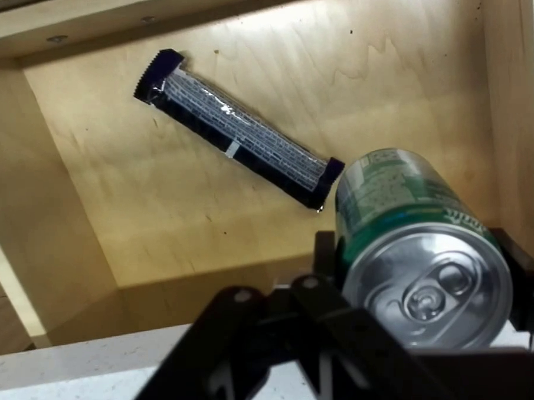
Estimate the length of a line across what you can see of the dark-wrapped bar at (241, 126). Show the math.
Physical size ≈ 3.8 cm
Endpoints: (225, 154), (252, 110)
Size in the image = √((252 - 225)² + (154 - 110)²) = 52 px
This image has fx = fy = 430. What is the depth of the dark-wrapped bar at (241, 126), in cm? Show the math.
Distance = focal length × physical size / size in the image = 430 × 3.8 / 52 = 31.4 cm
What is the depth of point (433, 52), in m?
0.31
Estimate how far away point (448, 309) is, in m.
0.14
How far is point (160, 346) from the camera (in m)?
0.23
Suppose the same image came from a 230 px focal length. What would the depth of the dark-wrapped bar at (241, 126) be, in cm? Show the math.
Distance = focal length × physical size / size in the image = 230 × 3.8 / 52 = 16.8 cm
